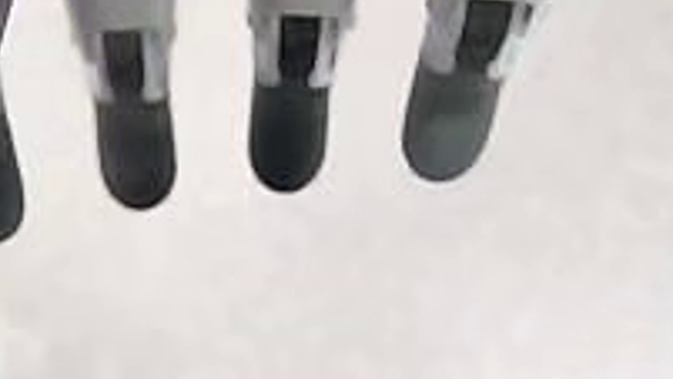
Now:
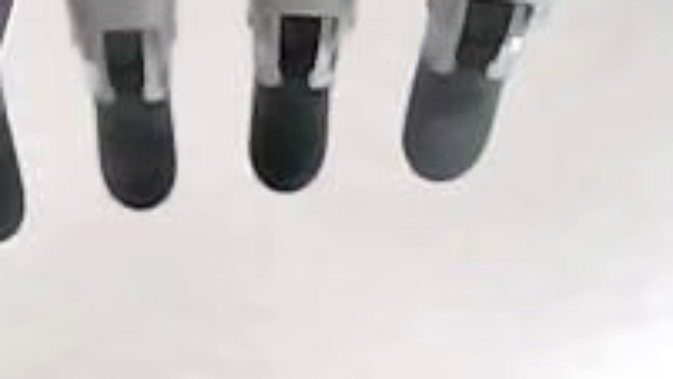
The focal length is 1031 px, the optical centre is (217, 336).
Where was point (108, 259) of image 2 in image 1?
[295, 306]
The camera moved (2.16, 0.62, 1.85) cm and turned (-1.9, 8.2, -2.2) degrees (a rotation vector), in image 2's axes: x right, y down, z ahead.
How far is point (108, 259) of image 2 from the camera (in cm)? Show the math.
Same point in image 1: (295, 306)
Lens distortion: small
Corrected for the turn = (295, 306) rotated by (1.9, -8.2, 2.2) degrees = (149, 272)
Shift in x = 149 - 108 = 41 px
Pixels from centre = 149 - 217 = -68 px
Depth = (focal length · move right - pixels from centre · move ahead) / shift = (1031 · 2.16 - (-68) · 1.85) / 41 = (2226.96 - (-125.8)) / 41 = 2352.76 / 41 = 57.4 cm
